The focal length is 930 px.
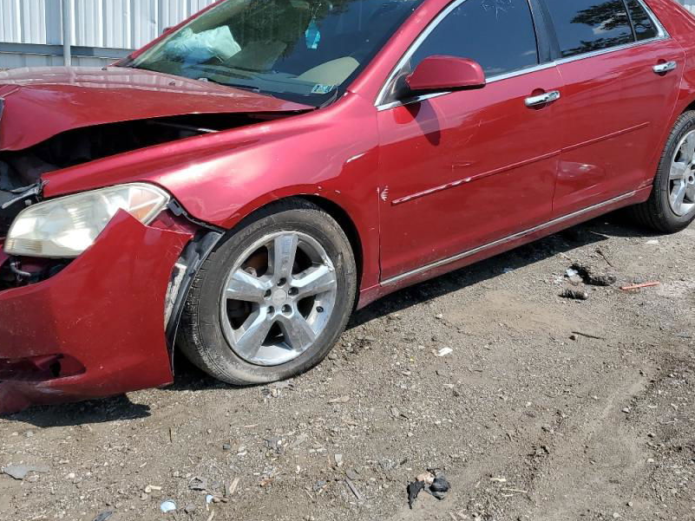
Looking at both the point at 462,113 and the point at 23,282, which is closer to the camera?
the point at 23,282

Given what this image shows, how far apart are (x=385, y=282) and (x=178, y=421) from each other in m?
1.13

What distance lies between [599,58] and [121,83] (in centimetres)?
253

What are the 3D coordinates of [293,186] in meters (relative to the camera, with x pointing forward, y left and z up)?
(3.53, 0.20, 0.28)

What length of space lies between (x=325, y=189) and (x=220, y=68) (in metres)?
1.02

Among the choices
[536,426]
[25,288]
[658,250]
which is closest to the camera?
[25,288]

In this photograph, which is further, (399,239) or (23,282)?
(399,239)

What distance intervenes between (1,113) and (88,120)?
0.42 m

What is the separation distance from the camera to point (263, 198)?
3.44 m

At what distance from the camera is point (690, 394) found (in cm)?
390

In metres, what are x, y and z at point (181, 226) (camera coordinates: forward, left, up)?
(3.26, 0.58, 0.12)

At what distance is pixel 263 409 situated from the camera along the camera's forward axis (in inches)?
141

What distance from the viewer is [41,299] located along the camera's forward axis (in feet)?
9.97

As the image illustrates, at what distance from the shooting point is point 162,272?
10.6 feet

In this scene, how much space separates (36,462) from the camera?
3.14 m

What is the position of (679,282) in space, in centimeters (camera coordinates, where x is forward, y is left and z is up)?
(517, -178, -11)

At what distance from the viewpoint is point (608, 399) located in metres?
3.84

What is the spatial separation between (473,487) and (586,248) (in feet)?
9.18

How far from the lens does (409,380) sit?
3.90 m

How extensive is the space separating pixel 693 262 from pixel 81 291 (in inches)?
147

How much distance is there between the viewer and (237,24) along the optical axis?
4.63 metres

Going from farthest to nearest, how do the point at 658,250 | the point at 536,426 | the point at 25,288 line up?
the point at 658,250 → the point at 536,426 → the point at 25,288

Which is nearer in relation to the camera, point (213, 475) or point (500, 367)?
point (213, 475)
